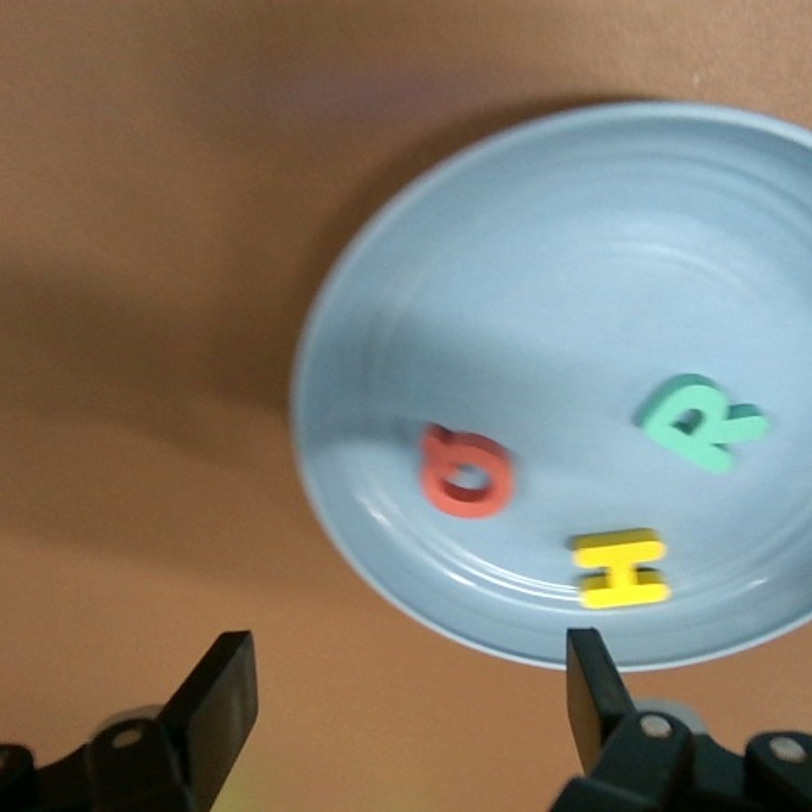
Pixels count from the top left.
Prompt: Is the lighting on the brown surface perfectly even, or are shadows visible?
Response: Shadows are visible

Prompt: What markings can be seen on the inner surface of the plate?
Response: Faint concentric curved ridges run around the inner surface of the plate.

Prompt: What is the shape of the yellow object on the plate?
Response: The letter H or I

Prompt: To aim the TCP right at the blue plate located at (636,220), is that up or down in the image?
Response: up

